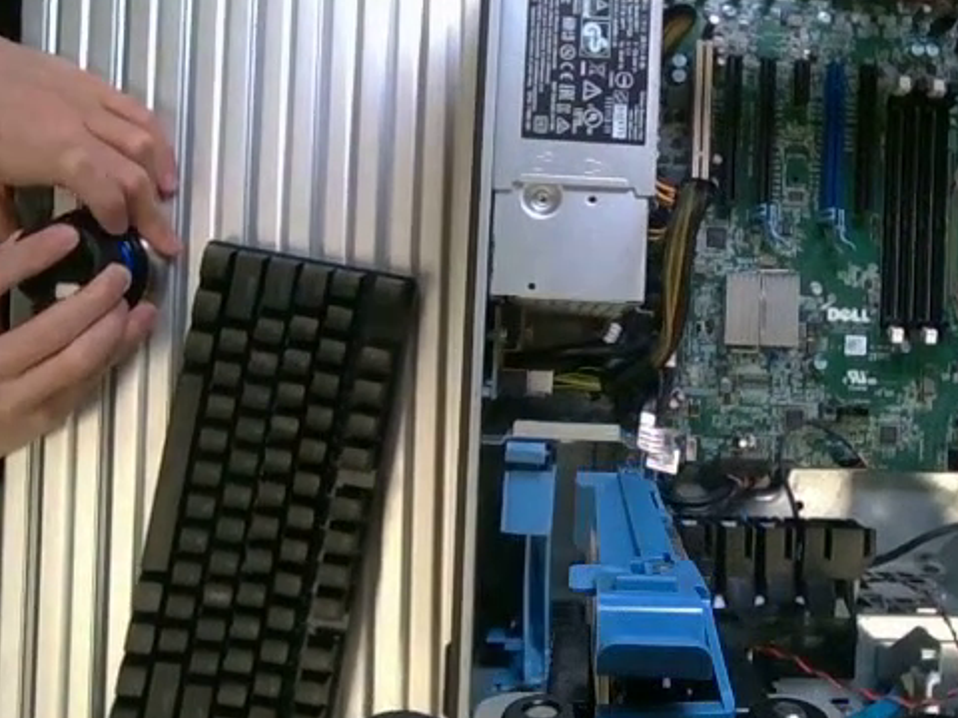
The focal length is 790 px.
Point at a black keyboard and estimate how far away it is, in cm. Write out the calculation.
Position in the image: (276, 447)
Opposite edges: (151, 526), (363, 568)
Size in the image = sqrt((363 - 151)^2 + (568 - 526)^2) = 216 px
True size: about 12.2 cm
Depth = focal length * true size / size in the image = 790 * 12.2 / 216 = 44.6 cm
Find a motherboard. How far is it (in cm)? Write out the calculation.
Position in the image: (919, 282)
Opposite edges: (899, 470), (915, 5)
Size in the image = sqrt((915 - 899)^2 + (470 - 5)^2) = 465 px
True size: about 28.6 cm
Depth = focal length * true size / size in the image = 790 * 28.6 / 465 = 48.6 cm
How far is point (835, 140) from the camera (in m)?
0.472
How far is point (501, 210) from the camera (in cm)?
32.0
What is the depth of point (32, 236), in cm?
42.9
